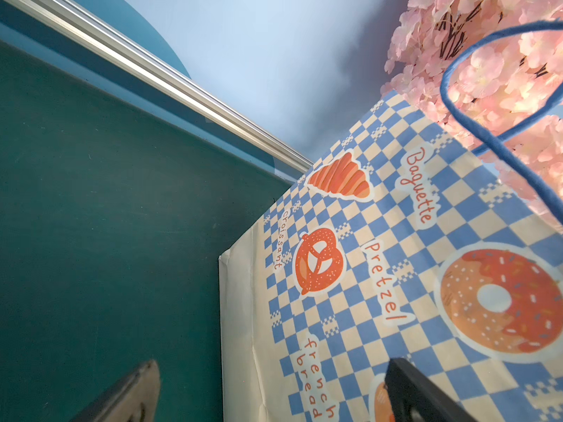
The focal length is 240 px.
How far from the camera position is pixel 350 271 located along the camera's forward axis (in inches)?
6.83

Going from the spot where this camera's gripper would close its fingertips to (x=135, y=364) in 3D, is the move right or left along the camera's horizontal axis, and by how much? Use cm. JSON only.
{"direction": "left", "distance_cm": 12.6}

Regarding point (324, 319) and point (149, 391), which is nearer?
point (149, 391)

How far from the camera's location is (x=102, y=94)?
1.139ft

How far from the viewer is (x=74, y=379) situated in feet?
0.56

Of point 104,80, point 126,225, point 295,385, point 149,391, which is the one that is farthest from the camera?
point 104,80

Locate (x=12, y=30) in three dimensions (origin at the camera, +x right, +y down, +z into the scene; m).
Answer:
(-0.325, -0.205, 0.285)

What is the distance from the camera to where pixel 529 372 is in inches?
3.94

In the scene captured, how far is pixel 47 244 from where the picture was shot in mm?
204

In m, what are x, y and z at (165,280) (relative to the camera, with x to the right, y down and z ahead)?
(-0.130, 0.073, 0.258)

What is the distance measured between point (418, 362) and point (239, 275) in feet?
0.64

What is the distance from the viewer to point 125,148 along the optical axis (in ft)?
1.06

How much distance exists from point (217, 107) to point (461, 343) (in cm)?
43.4

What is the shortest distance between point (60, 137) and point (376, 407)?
0.38 meters

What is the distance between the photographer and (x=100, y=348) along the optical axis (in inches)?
7.45

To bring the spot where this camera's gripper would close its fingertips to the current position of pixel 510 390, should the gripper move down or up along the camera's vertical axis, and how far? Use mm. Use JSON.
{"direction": "down", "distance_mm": 18}

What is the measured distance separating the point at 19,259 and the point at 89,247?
0.154 ft

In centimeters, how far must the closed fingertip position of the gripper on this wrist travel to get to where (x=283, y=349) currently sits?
10.7

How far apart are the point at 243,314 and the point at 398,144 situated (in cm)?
20.6

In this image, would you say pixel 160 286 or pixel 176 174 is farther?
pixel 176 174

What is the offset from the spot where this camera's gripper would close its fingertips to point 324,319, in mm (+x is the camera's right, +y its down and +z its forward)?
(34, 21, 79)

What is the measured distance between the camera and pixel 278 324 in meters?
0.20

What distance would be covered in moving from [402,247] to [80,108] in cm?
40.3

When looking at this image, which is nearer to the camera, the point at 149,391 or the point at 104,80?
the point at 149,391

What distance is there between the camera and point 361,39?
46.2cm

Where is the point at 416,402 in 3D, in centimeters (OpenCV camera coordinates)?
(4.0, 5.4, 7.0)

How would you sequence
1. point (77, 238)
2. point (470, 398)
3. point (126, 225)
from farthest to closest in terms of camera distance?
1. point (126, 225)
2. point (77, 238)
3. point (470, 398)
